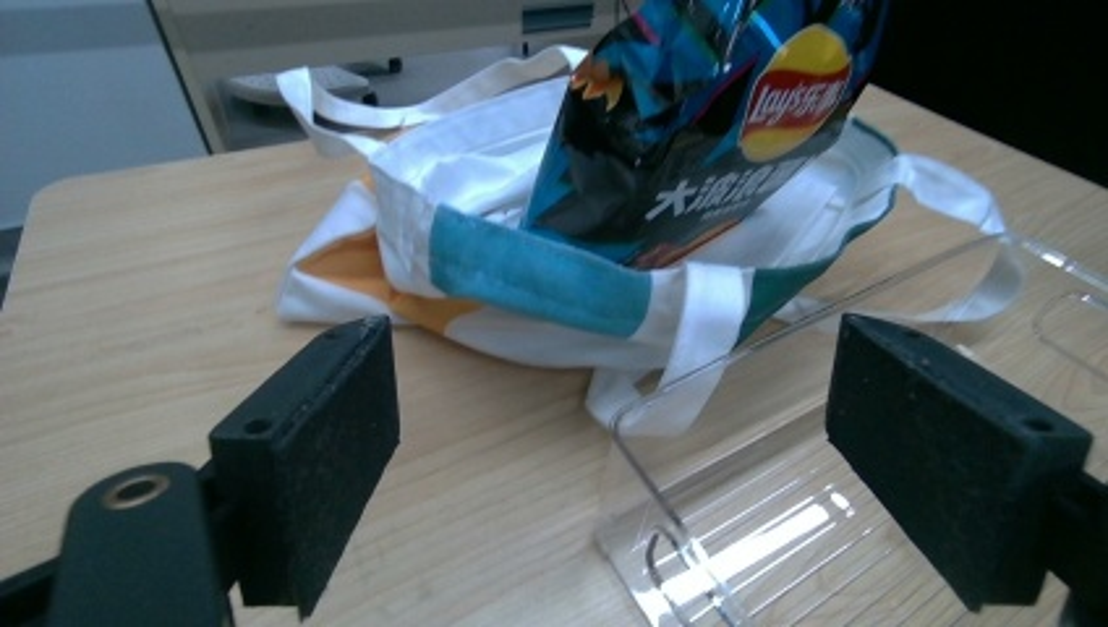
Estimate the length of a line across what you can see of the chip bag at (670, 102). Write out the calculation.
Actual size ≈ 12.0 cm
Edge pixels: (577, 70), (816, 154)
Size in the image = √((816 − 577)² + (154 − 70)²) = 253 px
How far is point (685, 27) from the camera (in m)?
0.20
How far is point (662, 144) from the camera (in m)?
0.22
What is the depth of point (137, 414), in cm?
27.5
